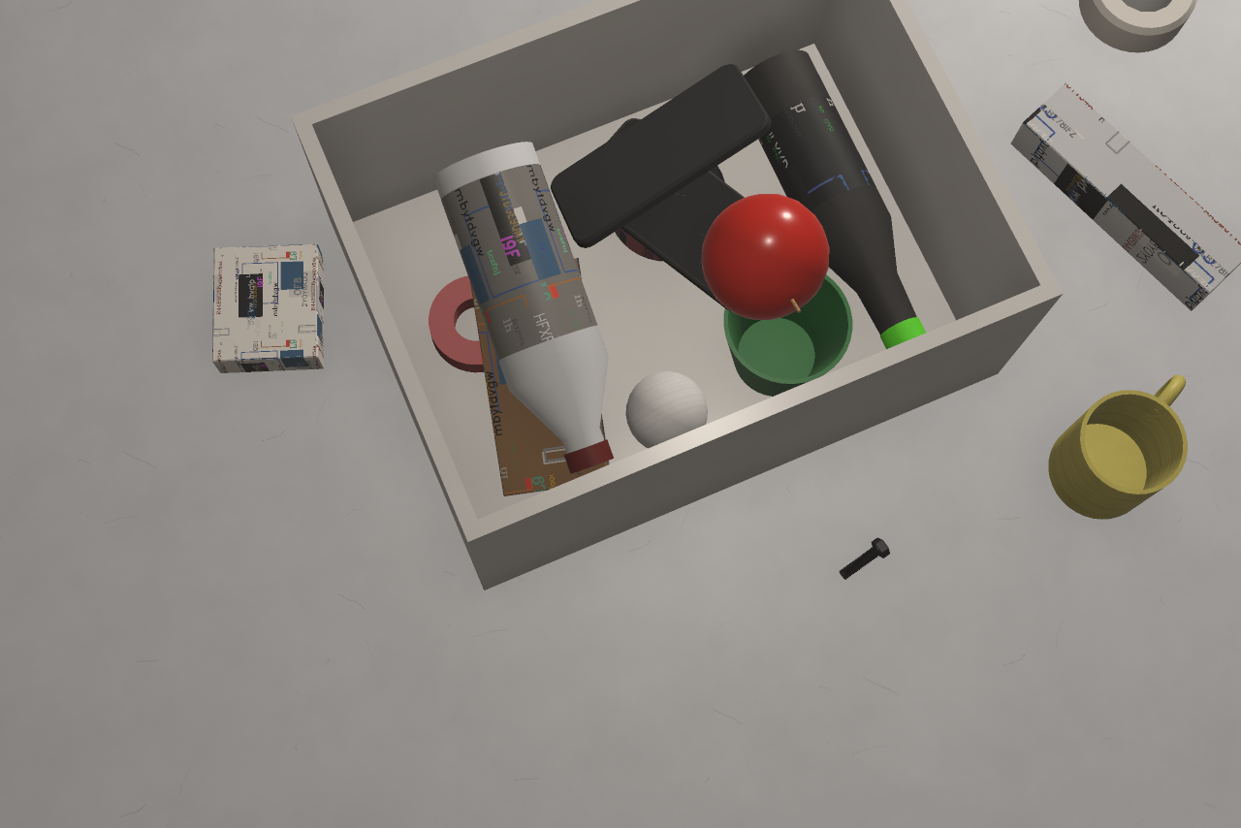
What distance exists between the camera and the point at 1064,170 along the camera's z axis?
47.97 inches

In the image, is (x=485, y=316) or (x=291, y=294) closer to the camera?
(x=485, y=316)

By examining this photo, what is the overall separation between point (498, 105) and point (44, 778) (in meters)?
0.55

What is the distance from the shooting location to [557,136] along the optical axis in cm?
123.1

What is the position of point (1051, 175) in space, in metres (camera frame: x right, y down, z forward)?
(0.320, -0.177, 1.238)

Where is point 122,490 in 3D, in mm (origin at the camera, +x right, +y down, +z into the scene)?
(-348, 53, 1165)

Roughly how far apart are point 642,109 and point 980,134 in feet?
0.84

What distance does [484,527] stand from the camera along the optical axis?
39.01 inches

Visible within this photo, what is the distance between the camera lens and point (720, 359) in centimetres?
119.8

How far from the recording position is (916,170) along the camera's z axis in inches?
45.96

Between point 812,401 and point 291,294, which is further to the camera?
point 291,294

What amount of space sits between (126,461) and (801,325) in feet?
1.60

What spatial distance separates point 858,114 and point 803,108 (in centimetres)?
6.8

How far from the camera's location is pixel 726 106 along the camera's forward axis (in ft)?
3.59

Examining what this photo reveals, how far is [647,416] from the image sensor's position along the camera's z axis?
3.716 ft

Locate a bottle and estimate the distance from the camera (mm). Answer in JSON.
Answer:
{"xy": [530, 294], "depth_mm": 1042}

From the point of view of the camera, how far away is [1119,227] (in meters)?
1.21

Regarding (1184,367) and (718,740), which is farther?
(1184,367)
